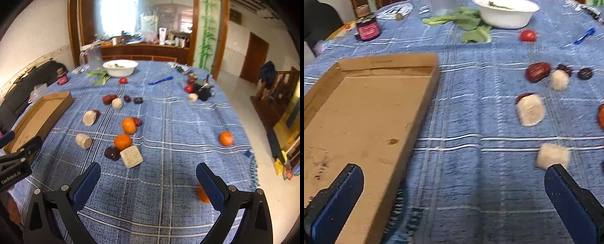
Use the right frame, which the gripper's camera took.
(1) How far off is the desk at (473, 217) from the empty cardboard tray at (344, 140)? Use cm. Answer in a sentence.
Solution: The desk at (473, 217) lies at a distance from the empty cardboard tray at (344, 140) of about 19.0 cm.
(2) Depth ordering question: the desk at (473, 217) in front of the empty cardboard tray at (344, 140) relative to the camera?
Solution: yes
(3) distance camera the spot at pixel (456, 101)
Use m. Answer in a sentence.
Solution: From the lens, the spot at pixel (456, 101) is about 0.291 m away.
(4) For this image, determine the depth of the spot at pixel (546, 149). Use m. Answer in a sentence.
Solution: In this image, the depth of the spot at pixel (546, 149) is roughly 0.195 m.
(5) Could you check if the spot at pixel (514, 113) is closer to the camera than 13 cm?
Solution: no
